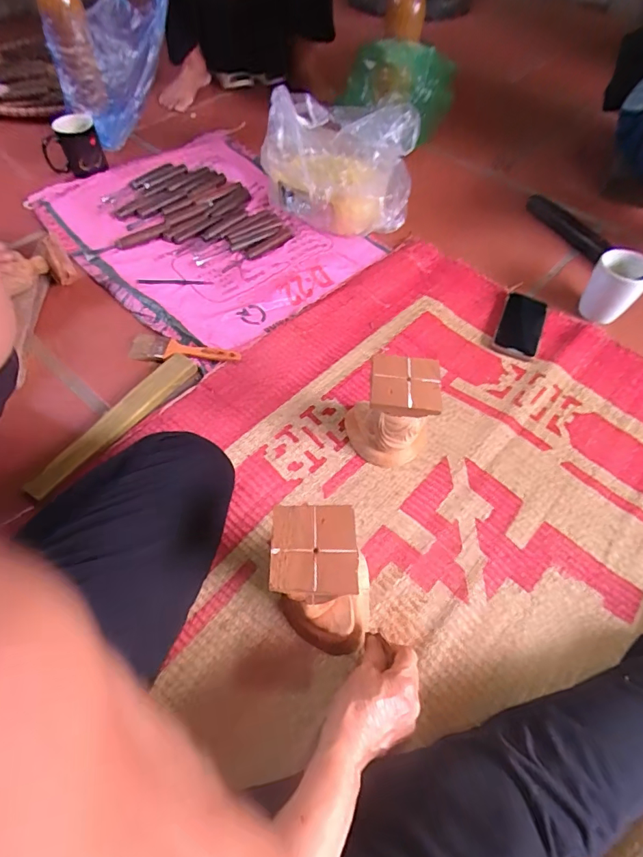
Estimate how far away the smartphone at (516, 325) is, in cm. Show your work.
Edge pixels: (530, 296), (511, 355)
Physical size across the line of sight ≈ 10.7 cm
Size in pixels = √((530 - 511)² + (355 - 296)²) = 62 px
Focal length ≈ 450 px
Depth = focal length × physical size / size in pixels = 450 × 10.7 / 62 = 77.7 cm
